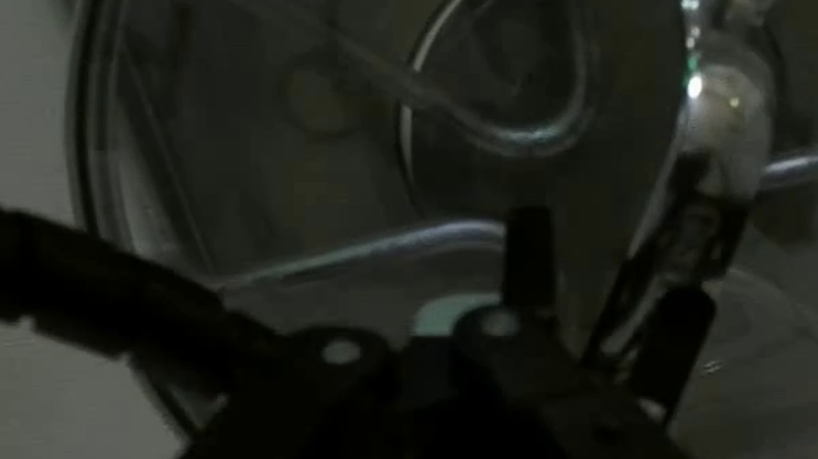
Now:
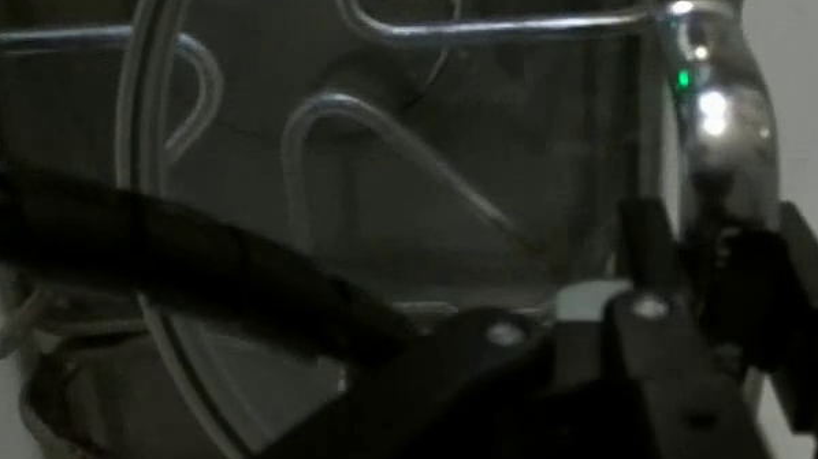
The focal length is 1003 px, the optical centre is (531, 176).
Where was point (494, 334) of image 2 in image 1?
on the gripper
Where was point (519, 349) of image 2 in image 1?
on the gripper
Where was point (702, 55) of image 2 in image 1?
moved
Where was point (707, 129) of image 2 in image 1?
moved
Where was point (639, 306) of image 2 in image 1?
on the gripper
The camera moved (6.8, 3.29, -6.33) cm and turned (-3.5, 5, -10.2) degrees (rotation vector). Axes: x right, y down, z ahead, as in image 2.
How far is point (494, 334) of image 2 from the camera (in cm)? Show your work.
Match in image 1: it moves with the camera, so can't triangulate
Depth ≈ 12.0 cm
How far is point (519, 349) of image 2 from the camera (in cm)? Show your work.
Match in image 1: it moves with the camera, so can't triangulate
Depth ≈ 11.8 cm
